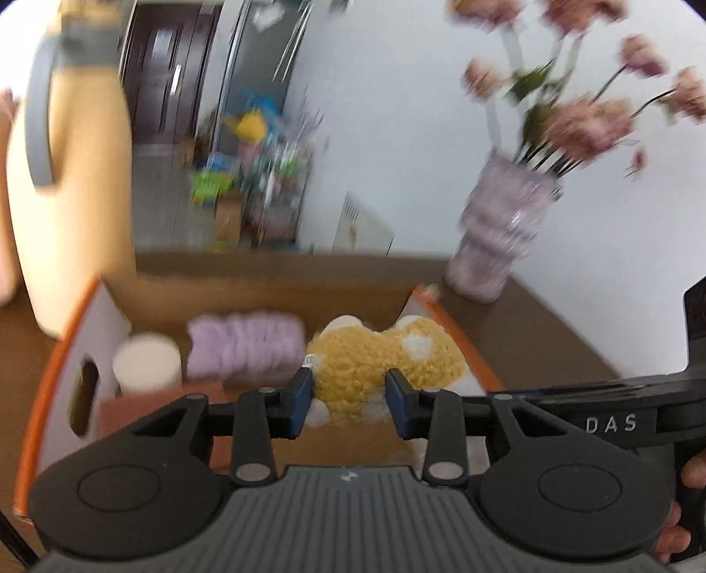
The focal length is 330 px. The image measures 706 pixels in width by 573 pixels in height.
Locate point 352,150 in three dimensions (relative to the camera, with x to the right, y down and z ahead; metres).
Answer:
(0.008, -0.652, 1.384)

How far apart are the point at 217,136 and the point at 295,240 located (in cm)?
129.2

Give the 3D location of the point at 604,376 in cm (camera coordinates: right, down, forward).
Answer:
(43.1, 13.8, 42.6)

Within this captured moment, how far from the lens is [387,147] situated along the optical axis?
1.152 metres

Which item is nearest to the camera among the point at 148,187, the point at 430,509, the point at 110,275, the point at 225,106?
the point at 430,509

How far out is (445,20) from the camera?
0.785m

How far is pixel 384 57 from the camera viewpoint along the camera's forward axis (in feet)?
3.691

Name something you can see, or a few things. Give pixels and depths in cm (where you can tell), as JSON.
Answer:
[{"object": "grey handle", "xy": [39, 132]}, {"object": "white roll", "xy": [148, 364], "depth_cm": 21.8}, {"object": "folded purple cloth", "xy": [247, 348], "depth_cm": 25.8}]

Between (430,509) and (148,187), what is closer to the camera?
(430,509)

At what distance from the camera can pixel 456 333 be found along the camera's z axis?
0.293 meters

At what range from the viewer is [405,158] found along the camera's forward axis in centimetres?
106.7

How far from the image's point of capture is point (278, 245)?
2027mm

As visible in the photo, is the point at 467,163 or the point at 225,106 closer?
the point at 467,163

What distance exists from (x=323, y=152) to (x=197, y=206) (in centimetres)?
125.7

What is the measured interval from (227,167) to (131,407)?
2596 mm

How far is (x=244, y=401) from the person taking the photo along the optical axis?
0.094 m

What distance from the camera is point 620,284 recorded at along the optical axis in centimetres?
45.6

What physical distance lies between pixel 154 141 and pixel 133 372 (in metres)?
4.443
